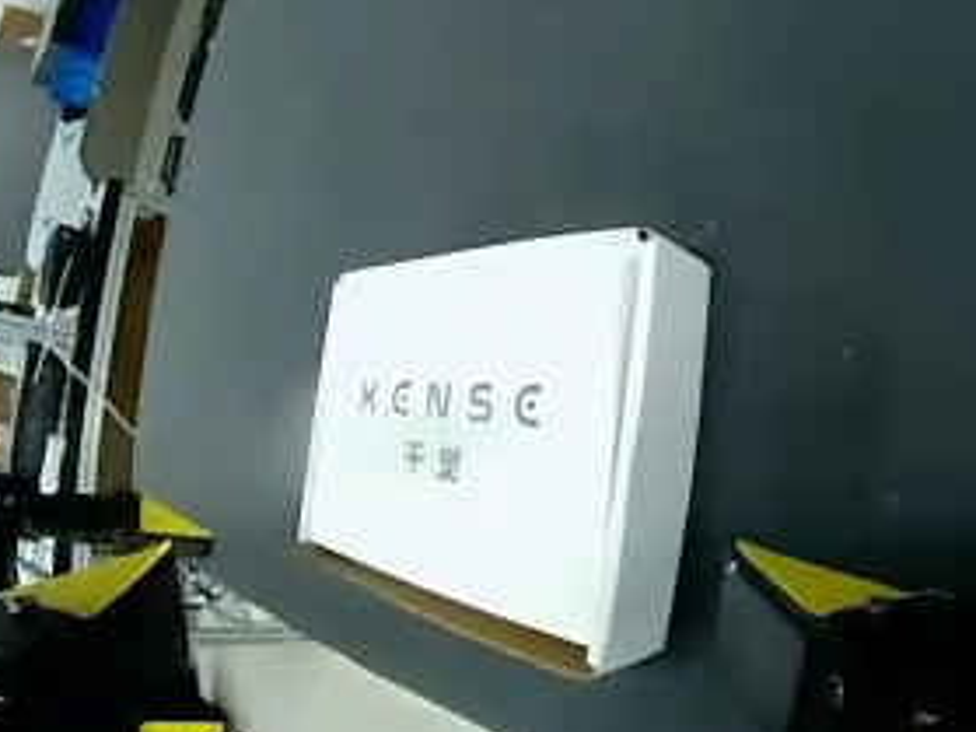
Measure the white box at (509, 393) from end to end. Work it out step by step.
Actual size ≈ 14.5 cm
Edges: (478, 634), (529, 241)
Apparent size = √((529 − 478)² + (634 − 241)²) = 396 px
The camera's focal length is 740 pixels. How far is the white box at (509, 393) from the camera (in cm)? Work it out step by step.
Distance from the camera = focal length × actual size ÷ apparent size = 740 × 14.5 ÷ 396 = 27.1 cm
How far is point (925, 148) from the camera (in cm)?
19.4
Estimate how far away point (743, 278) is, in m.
0.241
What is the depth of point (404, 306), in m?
0.319
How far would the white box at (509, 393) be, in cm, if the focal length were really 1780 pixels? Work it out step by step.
Distance from the camera = focal length × actual size ÷ apparent size = 1780 × 14.5 ÷ 396 = 65.2 cm
